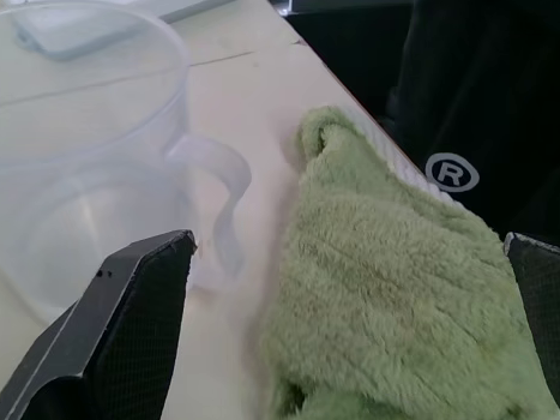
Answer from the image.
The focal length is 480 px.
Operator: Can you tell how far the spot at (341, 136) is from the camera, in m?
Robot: 0.251
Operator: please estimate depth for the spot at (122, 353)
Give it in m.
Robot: 0.063
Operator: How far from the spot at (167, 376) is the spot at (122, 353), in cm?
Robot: 1.9
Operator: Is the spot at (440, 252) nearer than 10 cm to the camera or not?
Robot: no
